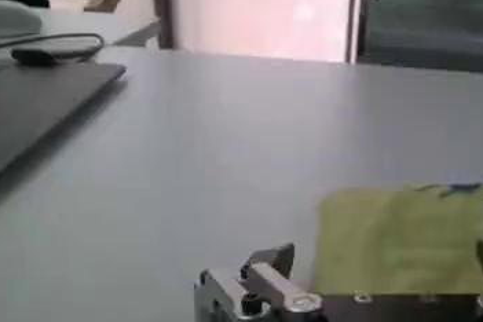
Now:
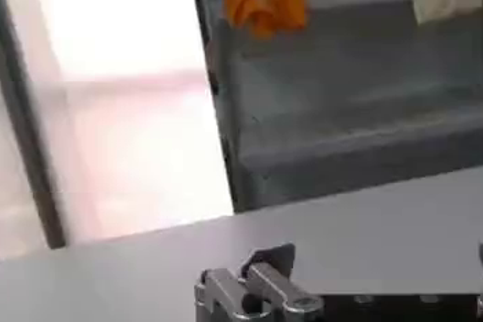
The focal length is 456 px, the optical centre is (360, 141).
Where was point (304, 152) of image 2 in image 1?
[428, 41]
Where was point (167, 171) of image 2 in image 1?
[275, 33]
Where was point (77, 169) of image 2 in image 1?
[196, 11]
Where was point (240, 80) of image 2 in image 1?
out of view
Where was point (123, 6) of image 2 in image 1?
out of view
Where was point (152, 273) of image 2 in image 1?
[335, 90]
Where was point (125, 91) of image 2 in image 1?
out of view
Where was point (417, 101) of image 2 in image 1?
out of view
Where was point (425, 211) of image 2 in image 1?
out of view
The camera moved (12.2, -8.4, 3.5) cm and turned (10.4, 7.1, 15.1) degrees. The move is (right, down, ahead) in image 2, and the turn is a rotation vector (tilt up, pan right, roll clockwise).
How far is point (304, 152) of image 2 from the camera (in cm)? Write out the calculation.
Same point in image 1: (428, 41)
Lens distortion: small
Corrected for the turn = (428, 41) rotated by (-10.4, -7.1, -15.1) degrees = (354, 119)
Parallax in x = 354 - 304 = 50 px
Pixels from centre = 354 - 360 = -6 px
Depth = (focal length × move right - pixels from centre × move ahead) / parallax = (456 × 12.2 - (-6) × 3.5) / 50 = (5563.2 - (-21)) / 50 = 5584.2 / 50 = 111.7 cm
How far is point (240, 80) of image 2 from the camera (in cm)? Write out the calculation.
Same point in image 1: out of view, so can't triangulate
Depth by eye ≈ 142.5 cm
